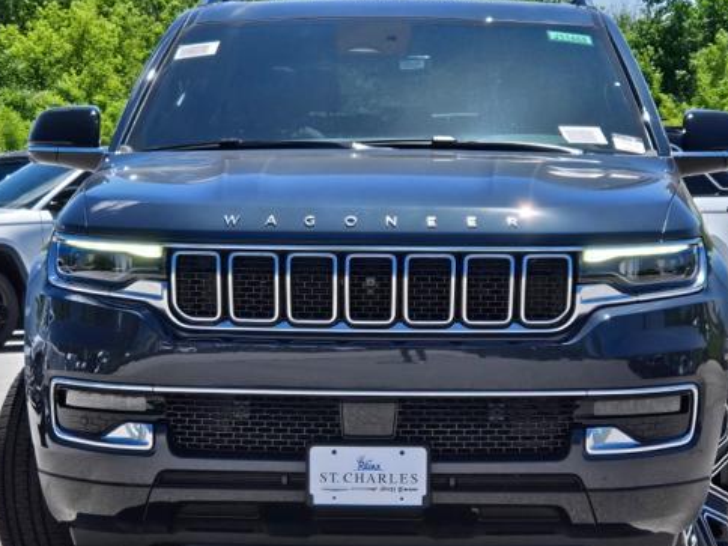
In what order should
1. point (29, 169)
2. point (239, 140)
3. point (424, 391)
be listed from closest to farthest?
point (424, 391)
point (239, 140)
point (29, 169)

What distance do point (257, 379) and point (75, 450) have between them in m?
0.58

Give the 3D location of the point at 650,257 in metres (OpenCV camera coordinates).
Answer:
(0.76, -0.04, 5.11)

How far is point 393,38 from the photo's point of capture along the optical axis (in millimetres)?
6548

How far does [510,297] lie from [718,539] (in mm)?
1471

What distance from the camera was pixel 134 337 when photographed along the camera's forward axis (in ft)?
16.4

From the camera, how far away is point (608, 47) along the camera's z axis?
6.63 meters

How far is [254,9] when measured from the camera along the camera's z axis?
6.89m

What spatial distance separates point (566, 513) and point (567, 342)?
1.49 ft

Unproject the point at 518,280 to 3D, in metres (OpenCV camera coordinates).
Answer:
(0.40, 0.02, 4.99)

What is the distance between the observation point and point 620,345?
4970mm

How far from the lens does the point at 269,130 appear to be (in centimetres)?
620

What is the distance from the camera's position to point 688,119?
21.3 feet

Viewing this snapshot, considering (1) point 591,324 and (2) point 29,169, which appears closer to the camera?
(1) point 591,324

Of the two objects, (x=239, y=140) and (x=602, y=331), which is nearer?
(x=602, y=331)

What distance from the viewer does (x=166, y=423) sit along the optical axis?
5.01 meters

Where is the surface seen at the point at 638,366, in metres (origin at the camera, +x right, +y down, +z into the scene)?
(0.71, 0.24, 4.98)

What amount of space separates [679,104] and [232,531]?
180ft

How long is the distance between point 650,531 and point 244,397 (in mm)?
1155

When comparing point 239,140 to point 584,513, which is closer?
point 584,513

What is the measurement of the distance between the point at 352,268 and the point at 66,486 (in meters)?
0.99

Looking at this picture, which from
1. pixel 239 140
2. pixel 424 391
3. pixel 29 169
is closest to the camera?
pixel 424 391

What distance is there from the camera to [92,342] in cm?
507
